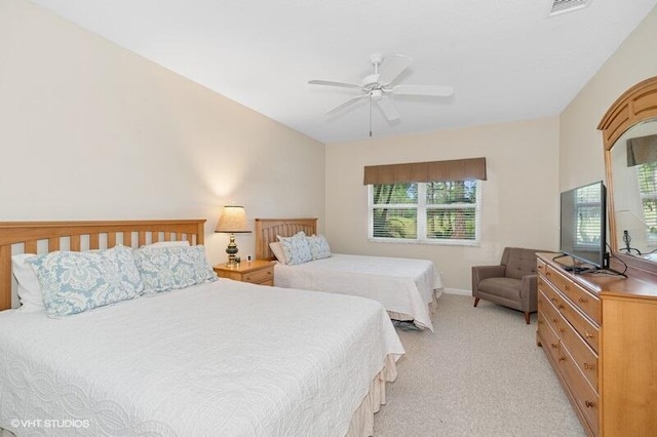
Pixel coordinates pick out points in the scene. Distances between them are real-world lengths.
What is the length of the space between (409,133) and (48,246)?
15.8 feet

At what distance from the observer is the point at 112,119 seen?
2539 mm

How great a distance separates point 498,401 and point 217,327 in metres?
1.99

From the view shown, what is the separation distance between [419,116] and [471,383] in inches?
132

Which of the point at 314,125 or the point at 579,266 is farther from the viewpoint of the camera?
the point at 314,125

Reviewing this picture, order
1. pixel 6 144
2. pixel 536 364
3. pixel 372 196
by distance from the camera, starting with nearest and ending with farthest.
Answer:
1. pixel 6 144
2. pixel 536 364
3. pixel 372 196

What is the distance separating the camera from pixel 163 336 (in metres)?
1.51

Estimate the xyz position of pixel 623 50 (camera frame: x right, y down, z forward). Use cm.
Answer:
(238, -135, 247)

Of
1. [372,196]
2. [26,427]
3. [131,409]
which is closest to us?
[131,409]

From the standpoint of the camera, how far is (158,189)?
9.55 feet

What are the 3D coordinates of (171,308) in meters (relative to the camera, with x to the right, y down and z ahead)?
(-1.01, 0.58, 1.98)

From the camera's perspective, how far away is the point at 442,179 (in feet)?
16.1

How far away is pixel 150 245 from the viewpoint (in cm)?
262

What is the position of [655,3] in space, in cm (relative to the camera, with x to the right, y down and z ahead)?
(218, -143, 204)

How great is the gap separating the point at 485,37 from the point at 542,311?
248cm

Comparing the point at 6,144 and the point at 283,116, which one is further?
the point at 283,116

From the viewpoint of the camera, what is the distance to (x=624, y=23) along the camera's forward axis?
2.22 meters

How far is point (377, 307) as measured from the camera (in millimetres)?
2109

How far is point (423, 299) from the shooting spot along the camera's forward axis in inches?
135

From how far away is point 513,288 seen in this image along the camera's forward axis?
3.72 m

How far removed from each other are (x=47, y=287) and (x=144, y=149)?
143cm

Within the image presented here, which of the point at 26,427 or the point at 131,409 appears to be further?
the point at 26,427

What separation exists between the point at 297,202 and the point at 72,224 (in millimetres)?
3182
